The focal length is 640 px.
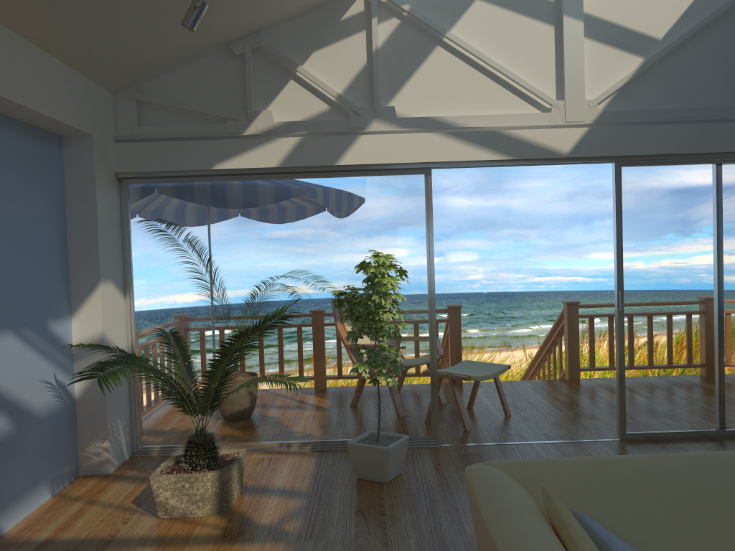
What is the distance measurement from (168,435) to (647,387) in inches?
135

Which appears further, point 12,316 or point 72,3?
point 12,316

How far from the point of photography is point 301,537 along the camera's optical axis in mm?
3135

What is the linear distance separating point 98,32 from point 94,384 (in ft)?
7.09

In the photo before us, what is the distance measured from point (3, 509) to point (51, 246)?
151 centimetres

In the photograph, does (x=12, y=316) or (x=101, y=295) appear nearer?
(x=12, y=316)

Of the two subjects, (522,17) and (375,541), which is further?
(522,17)

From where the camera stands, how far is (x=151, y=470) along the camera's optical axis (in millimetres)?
4211

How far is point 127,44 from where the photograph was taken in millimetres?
3807

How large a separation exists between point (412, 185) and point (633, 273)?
5.50 feet

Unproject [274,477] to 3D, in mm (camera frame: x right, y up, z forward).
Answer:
(-584, -1269, 3997)

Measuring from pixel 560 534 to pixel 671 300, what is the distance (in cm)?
320

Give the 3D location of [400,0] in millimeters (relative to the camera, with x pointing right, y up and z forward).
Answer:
(230, 1894, 4380)

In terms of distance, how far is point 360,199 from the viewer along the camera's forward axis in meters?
4.51

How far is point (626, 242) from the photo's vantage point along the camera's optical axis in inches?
176

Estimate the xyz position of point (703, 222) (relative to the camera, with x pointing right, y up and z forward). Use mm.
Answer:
(2354, 370, 4466)

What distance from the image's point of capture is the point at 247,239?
4.52 m

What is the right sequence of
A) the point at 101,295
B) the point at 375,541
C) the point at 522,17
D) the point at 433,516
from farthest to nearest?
the point at 522,17
the point at 101,295
the point at 433,516
the point at 375,541

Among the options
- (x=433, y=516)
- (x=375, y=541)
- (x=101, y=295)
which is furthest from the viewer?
(x=101, y=295)

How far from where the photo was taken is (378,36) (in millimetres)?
4449

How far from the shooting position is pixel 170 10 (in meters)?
3.62

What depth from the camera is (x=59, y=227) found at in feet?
13.1

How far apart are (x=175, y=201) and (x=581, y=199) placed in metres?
8.03
